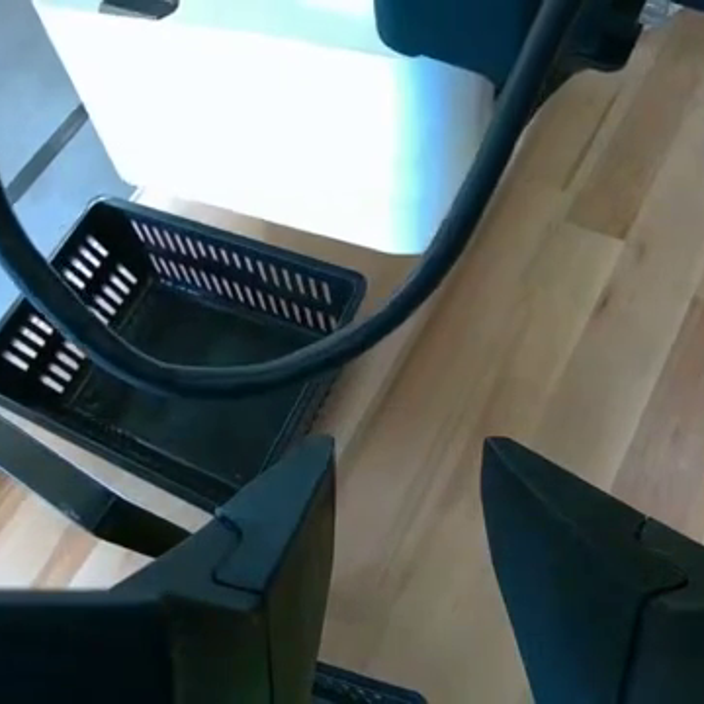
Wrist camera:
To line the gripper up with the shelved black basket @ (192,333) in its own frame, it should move 4 inches left and 2 inches down.
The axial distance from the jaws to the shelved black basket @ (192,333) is 9 inches.
